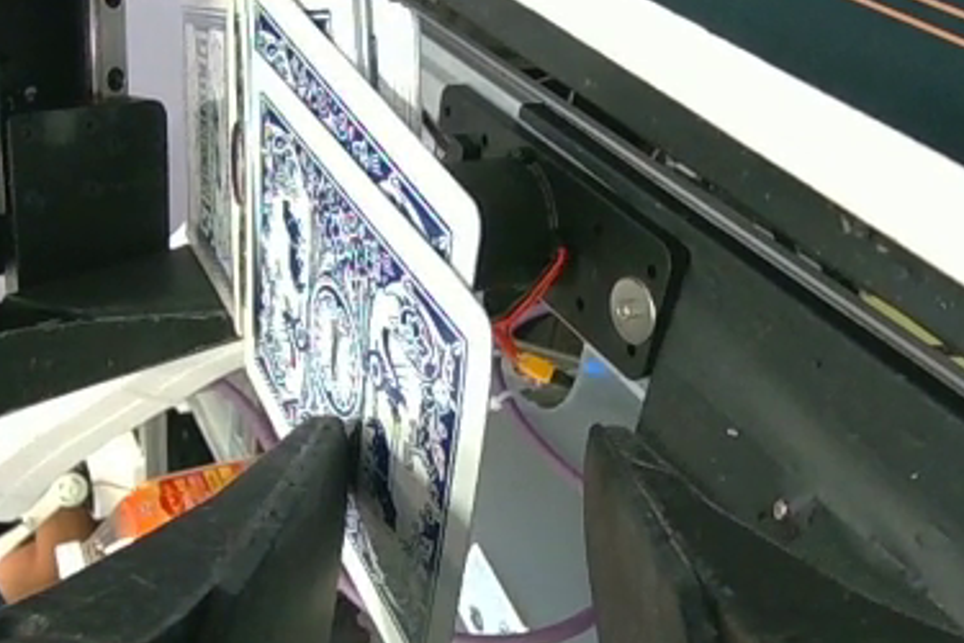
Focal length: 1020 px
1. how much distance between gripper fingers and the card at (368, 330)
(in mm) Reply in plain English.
The card at (368, 330) sits 25 mm from the gripper's fingertips.
